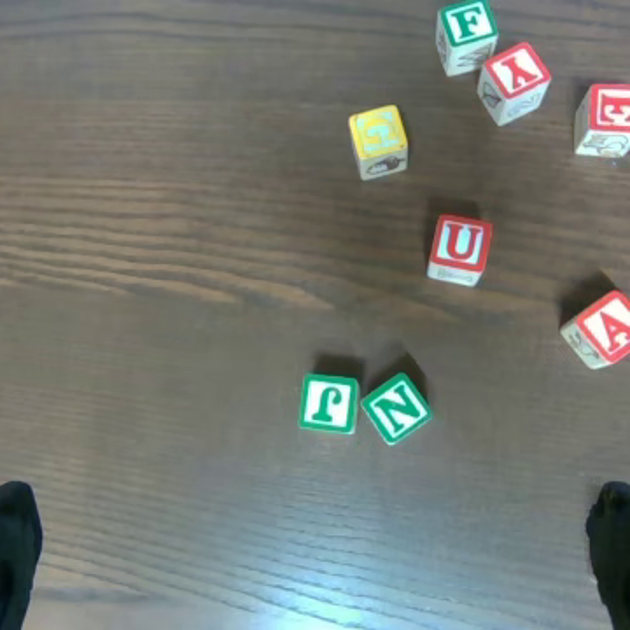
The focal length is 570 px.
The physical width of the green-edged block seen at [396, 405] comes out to 3 cm.
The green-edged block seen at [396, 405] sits 31 cm from the camera.
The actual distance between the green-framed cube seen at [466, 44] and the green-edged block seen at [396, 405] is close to 22 cm.
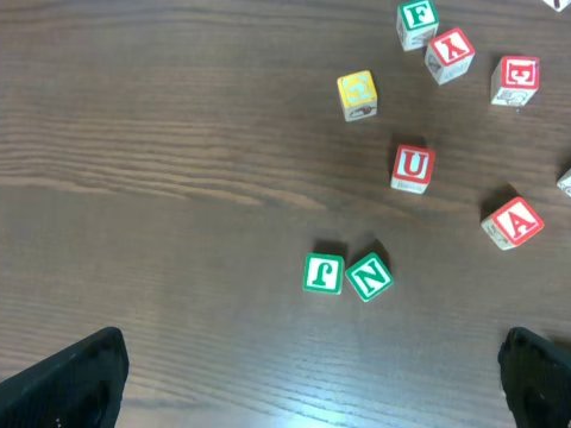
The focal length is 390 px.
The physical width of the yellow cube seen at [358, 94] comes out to 3 cm.
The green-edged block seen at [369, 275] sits 31 cm from the camera.
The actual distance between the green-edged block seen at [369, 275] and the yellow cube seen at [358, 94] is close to 16 cm.
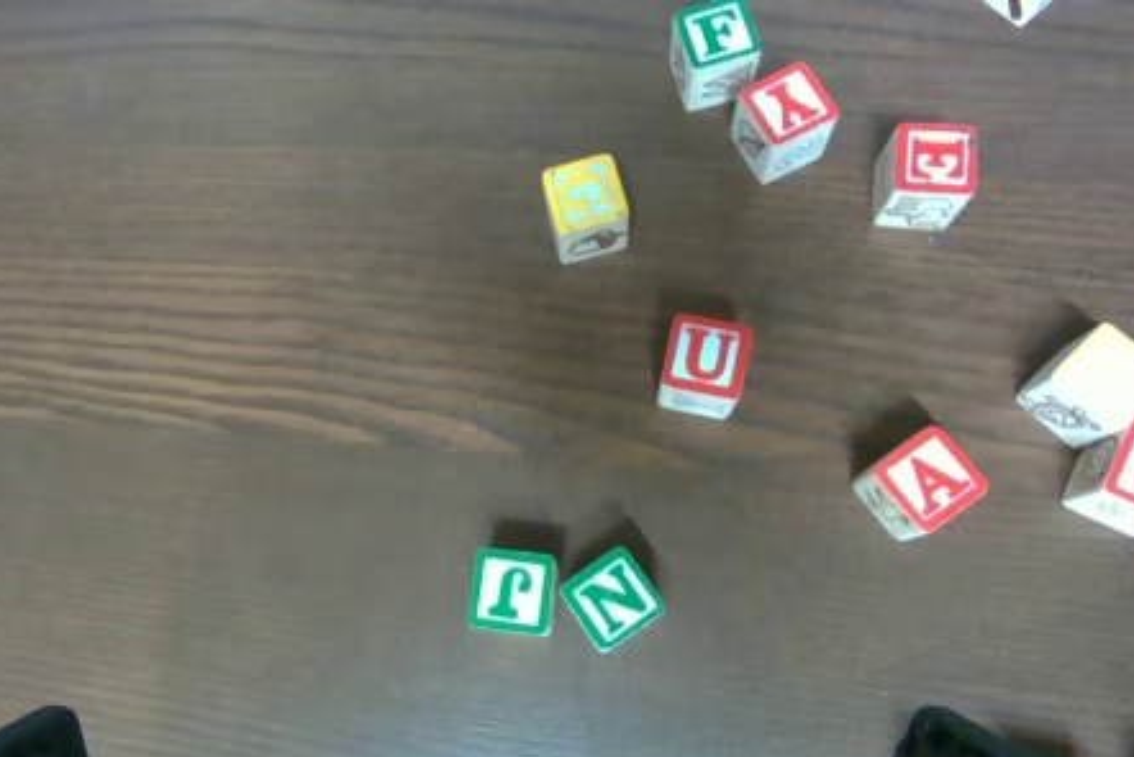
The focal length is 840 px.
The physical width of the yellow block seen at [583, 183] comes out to 3 cm.
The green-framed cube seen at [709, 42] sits 35 cm from the camera.
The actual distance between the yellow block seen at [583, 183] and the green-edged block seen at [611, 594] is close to 17 cm.
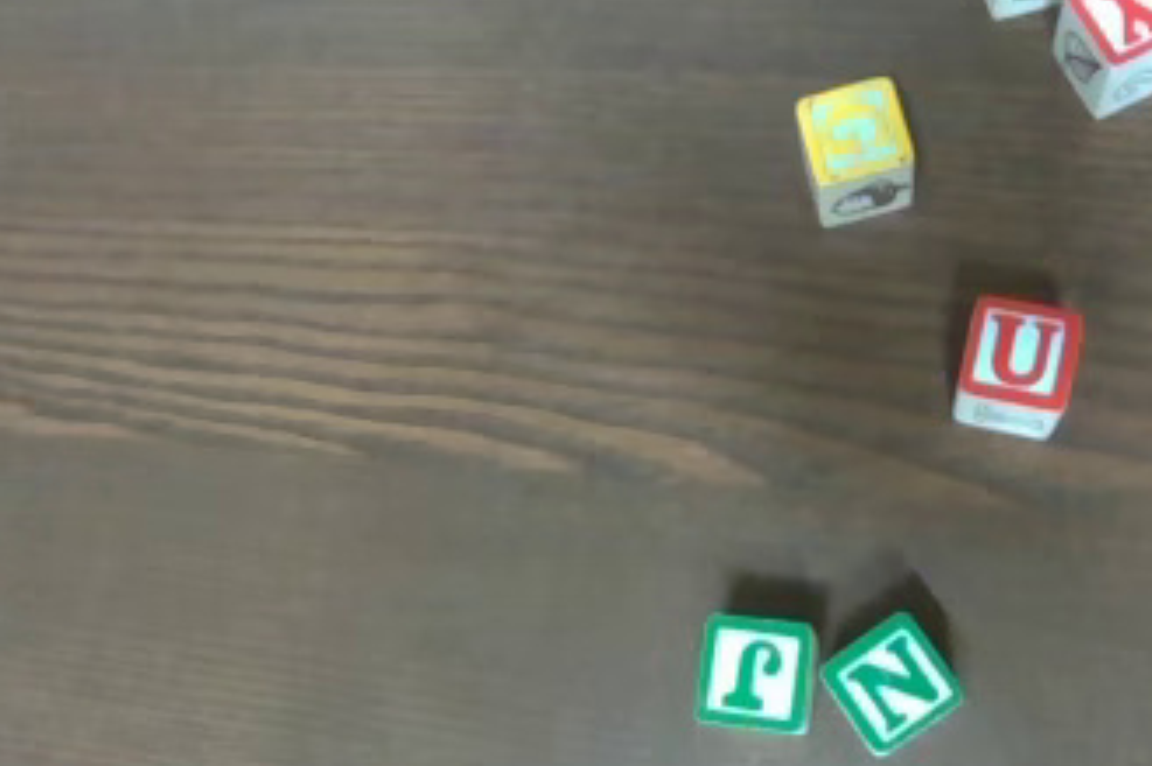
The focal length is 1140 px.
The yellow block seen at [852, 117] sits 34 cm from the camera.
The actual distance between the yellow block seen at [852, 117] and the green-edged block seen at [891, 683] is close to 17 cm.
